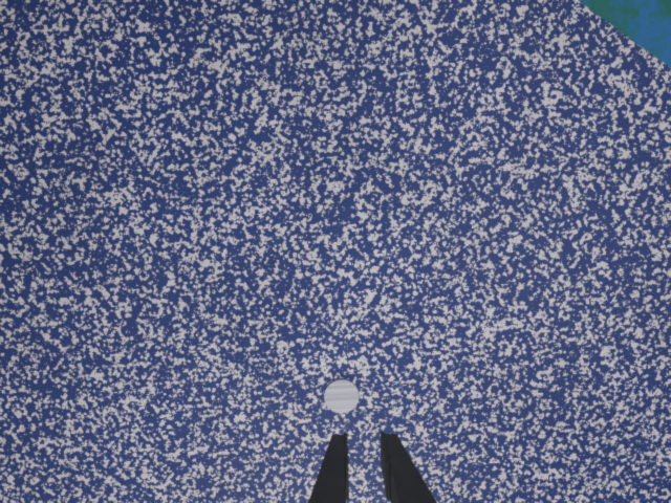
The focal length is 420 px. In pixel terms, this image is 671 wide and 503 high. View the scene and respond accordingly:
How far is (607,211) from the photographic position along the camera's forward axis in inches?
8.74

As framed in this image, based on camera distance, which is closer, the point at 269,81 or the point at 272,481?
the point at 269,81

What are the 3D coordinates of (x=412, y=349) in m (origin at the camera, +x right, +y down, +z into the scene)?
(0.043, 0.055, 0.231)

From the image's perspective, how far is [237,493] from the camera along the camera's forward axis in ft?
0.793

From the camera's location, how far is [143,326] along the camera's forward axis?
0.229m

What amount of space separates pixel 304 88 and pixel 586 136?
0.149 m

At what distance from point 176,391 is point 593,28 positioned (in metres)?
0.293

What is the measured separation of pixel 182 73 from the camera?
213 millimetres

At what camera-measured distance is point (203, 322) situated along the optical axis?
0.751ft

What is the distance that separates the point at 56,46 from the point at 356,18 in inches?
6.03

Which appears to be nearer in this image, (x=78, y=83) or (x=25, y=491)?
(x=78, y=83)

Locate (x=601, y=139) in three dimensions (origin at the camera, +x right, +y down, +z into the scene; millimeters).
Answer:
(139, -58, 217)

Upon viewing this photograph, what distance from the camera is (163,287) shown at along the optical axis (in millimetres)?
227

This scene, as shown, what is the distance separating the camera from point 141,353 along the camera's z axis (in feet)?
0.758

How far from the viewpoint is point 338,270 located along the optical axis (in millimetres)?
226

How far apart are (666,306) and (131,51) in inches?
12.40
